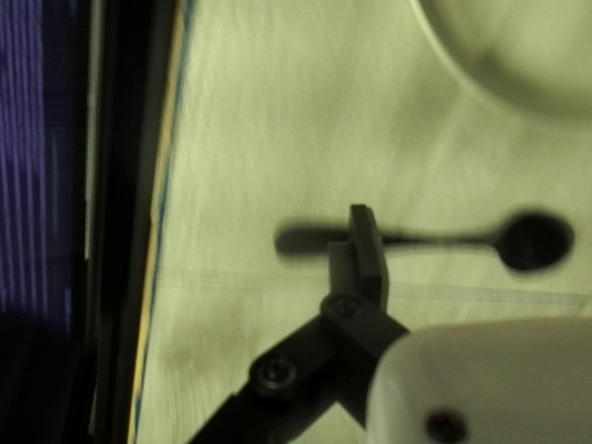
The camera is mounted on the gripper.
Input: Depth reading at the surface at (136, 285)?
Output: Relative to the camera, the surface at (136, 285) sits at a depth of 0.221 metres.
Input: Need depth of the surface at (413, 324) from the camera.
Output: The z-distance from the camera to the surface at (413, 324) is 0.285 metres.
Input: How far off is the surface at (250, 135) from whoever took this picture?
Output: The surface at (250, 135) is at a depth of 0.191 metres.
Input: is the surface at (177, 188) nearer to camera compared to the surface at (572, 367)
Output: No
Input: What is the depth value of the surface at (245, 113)?
Output: The camera sees the surface at (245, 113) at a depth of 0.185 metres.
Input: How much distance separates the camera from the surface at (179, 77)?
Output: The photo places the surface at (179, 77) at a depth of 0.174 metres.
